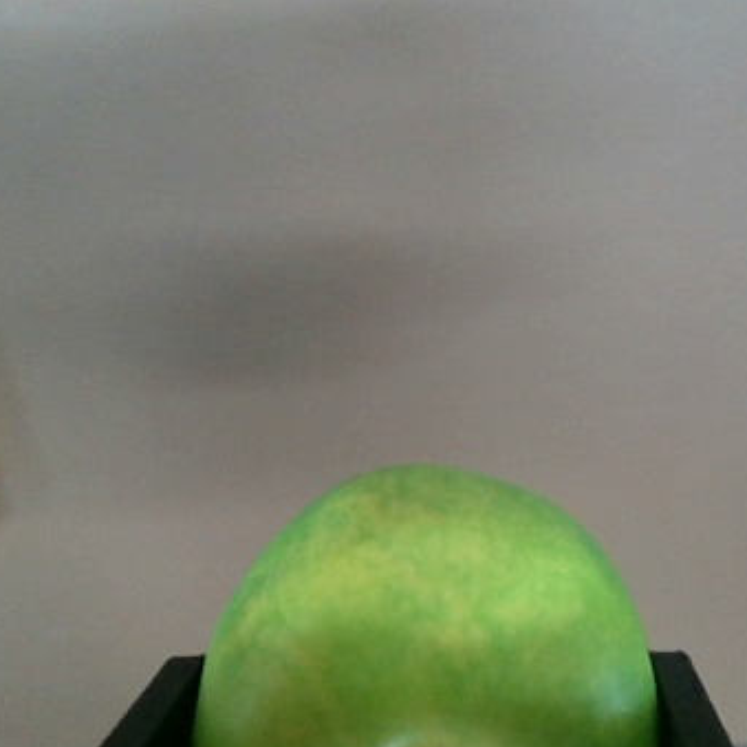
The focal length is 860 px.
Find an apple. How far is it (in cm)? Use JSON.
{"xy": [428, 697], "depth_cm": 12.2}
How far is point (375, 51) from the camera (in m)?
0.41
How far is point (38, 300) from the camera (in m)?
0.48
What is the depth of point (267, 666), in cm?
12.6
